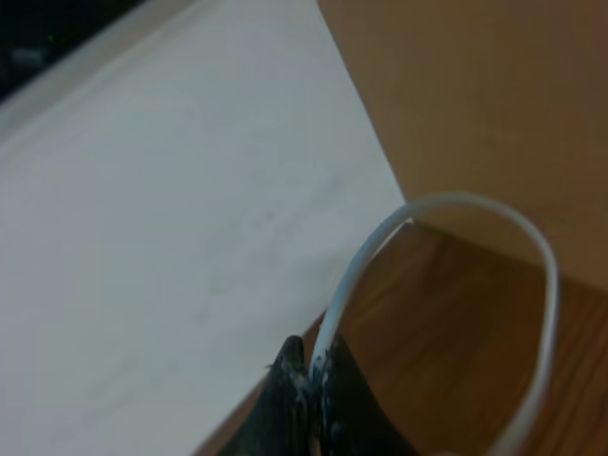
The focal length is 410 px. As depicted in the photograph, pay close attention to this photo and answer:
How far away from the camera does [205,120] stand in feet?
1.25

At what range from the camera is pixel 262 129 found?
1.370 ft

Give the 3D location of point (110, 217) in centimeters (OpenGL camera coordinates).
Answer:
(-16.9, 0.9, -35.8)

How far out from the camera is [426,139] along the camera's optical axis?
440 mm

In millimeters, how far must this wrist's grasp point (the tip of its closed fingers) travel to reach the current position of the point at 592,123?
304

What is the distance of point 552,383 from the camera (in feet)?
1.17

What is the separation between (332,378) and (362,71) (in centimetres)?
41.8

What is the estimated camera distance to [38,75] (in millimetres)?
335

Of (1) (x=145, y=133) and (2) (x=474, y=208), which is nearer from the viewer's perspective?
(1) (x=145, y=133)

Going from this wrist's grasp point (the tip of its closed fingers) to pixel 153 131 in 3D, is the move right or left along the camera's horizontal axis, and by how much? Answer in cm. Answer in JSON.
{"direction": "left", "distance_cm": 13.1}

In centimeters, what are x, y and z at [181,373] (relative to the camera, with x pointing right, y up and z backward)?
(-13.1, -15.5, -44.0)

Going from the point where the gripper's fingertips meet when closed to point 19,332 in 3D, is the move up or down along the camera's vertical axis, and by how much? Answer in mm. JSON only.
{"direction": "down", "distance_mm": 53}

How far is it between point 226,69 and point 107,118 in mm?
115

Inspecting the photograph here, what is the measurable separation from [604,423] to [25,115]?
51.4 centimetres

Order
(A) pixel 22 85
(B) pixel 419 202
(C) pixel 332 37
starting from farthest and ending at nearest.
1. (B) pixel 419 202
2. (C) pixel 332 37
3. (A) pixel 22 85

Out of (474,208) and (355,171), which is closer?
(474,208)

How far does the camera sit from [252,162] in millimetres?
421

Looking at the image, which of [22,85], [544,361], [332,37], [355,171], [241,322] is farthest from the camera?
[355,171]

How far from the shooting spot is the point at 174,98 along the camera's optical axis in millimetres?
361

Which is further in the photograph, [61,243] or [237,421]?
[237,421]

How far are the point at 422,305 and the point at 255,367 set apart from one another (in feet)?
0.69

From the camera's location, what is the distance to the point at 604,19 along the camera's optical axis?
242 mm

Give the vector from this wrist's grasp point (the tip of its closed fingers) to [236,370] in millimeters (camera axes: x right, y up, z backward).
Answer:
(-79, -132, -385)

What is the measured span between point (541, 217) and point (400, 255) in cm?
18.8

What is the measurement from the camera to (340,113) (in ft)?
1.53

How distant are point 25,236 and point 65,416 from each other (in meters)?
0.18

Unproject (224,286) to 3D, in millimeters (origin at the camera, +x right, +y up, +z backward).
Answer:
(-85, -63, -442)
